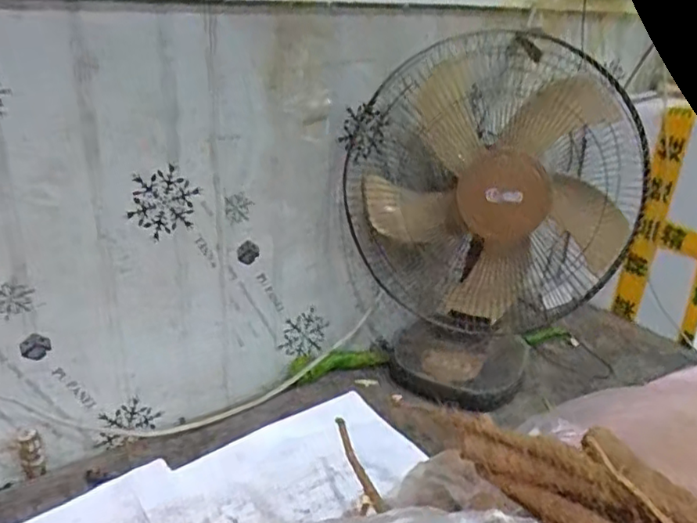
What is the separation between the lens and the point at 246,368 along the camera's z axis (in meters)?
0.881

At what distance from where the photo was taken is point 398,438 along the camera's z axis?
2.809ft

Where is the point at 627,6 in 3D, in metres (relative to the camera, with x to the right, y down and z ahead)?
(0.454, -0.414, 1.013)

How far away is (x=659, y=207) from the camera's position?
3.393ft

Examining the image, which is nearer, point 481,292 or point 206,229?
point 206,229

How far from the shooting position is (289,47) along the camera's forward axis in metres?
0.689

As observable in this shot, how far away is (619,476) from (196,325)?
0.533 m

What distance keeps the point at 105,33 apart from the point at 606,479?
20.76 inches

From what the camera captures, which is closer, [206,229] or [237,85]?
[237,85]

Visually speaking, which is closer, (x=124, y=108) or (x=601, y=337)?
(x=124, y=108)

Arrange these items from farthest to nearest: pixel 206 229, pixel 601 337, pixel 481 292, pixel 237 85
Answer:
pixel 601 337, pixel 481 292, pixel 206 229, pixel 237 85

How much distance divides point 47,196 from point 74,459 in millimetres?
347

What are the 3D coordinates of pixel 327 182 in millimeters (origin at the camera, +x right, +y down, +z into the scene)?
(-28, -107, 836)

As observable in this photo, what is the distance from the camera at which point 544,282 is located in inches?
34.21

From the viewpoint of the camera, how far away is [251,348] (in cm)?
87.6

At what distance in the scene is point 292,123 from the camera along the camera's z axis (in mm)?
757

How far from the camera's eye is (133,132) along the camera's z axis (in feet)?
2.031

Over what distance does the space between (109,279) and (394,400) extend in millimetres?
440

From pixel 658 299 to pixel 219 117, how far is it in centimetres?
82.0

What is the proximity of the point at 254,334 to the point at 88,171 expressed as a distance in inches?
13.36

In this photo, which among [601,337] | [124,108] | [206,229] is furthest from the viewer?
[601,337]

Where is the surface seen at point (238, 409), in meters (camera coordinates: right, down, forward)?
(-0.154, 0.206, 0.867)

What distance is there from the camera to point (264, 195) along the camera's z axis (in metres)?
0.791
